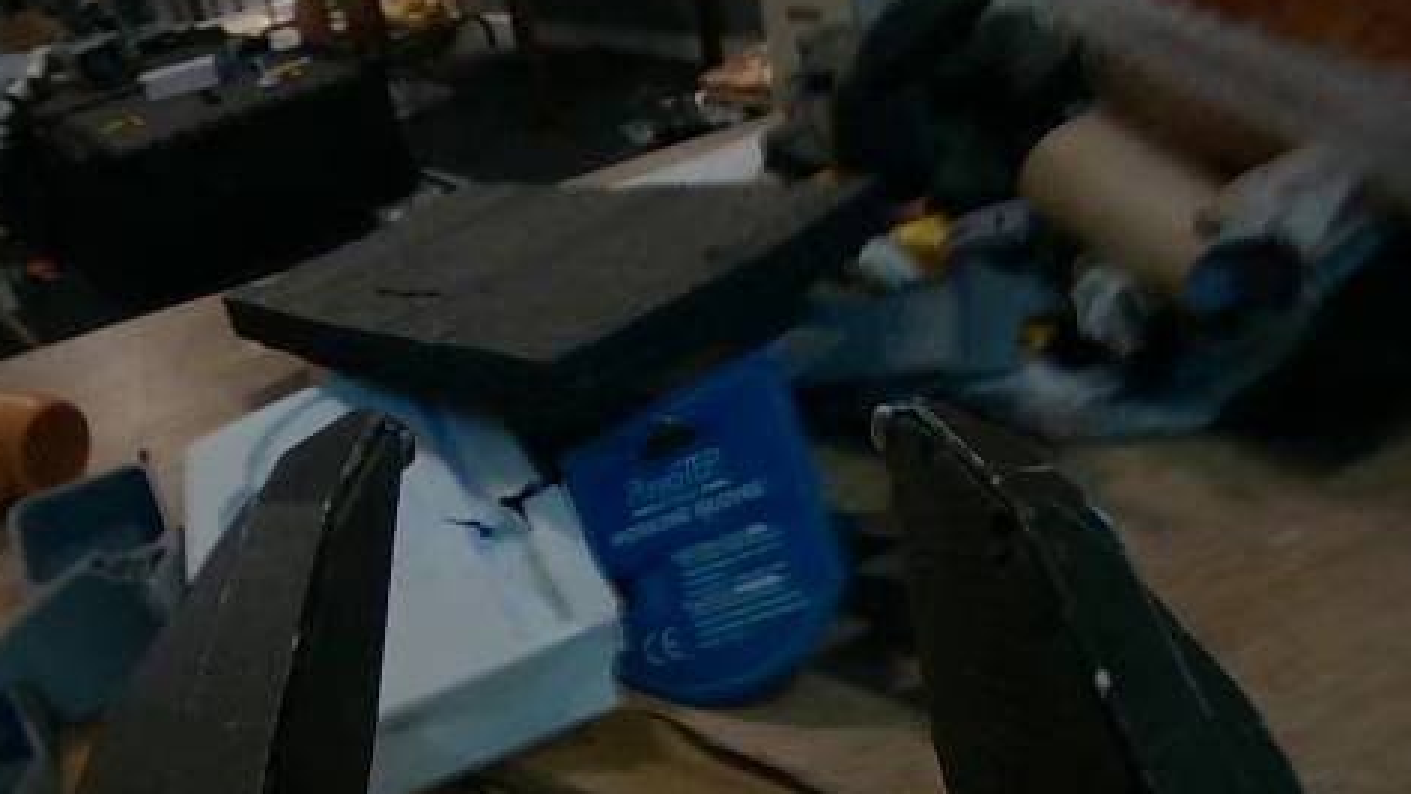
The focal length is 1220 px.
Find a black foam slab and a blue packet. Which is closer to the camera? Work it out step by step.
Black foam slab: pixel (553, 285), depth ≈ 43.7 cm
Blue packet: pixel (708, 535), depth ≈ 33.6 cm
Depths: 33.6 < 43.7
Closer to the camera: blue packet
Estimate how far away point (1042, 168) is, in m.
0.432
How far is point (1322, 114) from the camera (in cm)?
36.9
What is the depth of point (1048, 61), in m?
0.440
